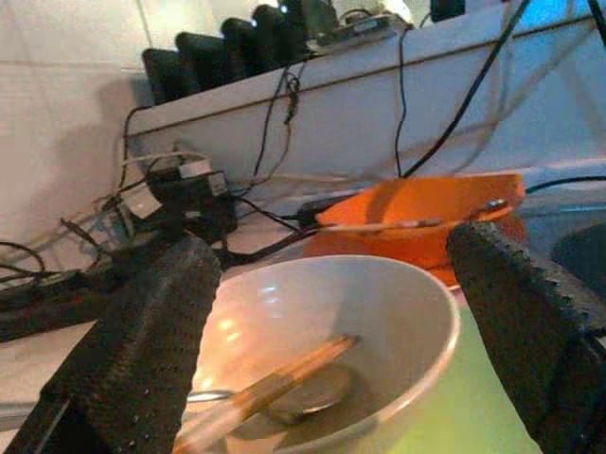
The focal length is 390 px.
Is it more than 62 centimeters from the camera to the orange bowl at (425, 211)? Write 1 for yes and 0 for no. 0
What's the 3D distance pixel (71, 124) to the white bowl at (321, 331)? around 59.1 centimeters
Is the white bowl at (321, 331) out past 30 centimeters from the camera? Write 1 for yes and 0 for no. 0
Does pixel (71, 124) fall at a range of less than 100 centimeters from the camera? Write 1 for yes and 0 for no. 1
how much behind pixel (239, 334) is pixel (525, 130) around 21.5 centimeters
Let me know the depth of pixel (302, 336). around 23.1 centimeters
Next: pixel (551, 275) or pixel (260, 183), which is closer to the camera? pixel (551, 275)
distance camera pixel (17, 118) around 54.8 centimeters
